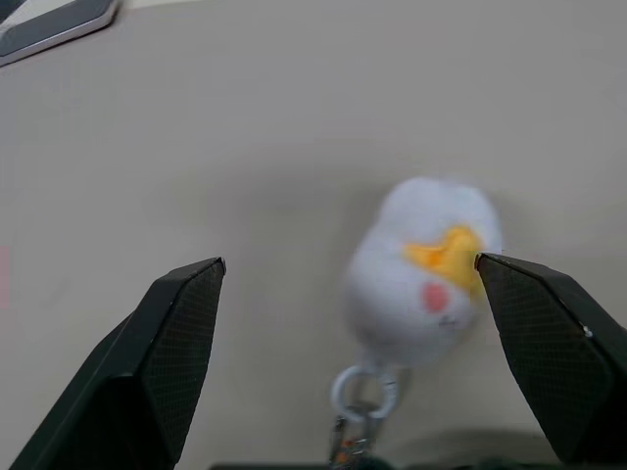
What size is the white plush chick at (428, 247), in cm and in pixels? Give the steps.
Real span ≈ 6.7 cm
Endpoints: (382, 363), (455, 183)
Span in the image = √((455 - 382)² + (363 - 183)²) = 194 px
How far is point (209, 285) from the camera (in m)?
0.094
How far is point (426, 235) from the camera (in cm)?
12.4
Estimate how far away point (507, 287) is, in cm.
9.1
